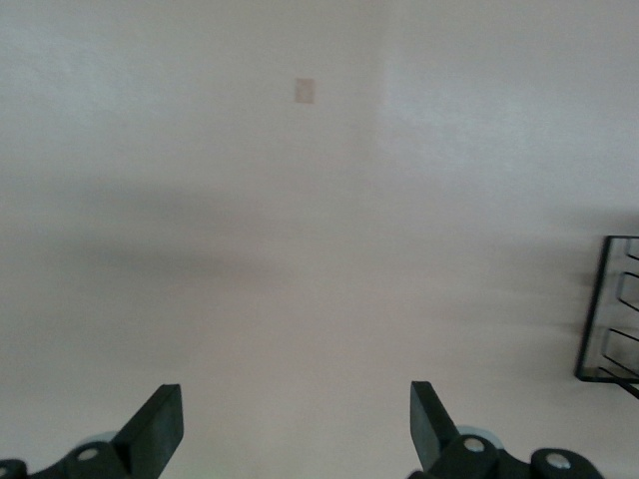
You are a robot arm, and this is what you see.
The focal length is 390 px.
The range from the camera to the spot at (521, 156) is 20.3 inches.
From the lens, the spot at (399, 268) is about 21.5 inches away.
The estimated depth of the spot at (560, 217) from the camera is 21.1 inches.
The distance from the camera to the spot at (363, 181) is 20.4 inches.
The straight-line distance between the spot at (337, 431) and the spot at (521, 156) is 19.2 inches.
Between the spot at (337, 431) and the spot at (508, 47), the greater distance from the camera belongs to the spot at (337, 431).
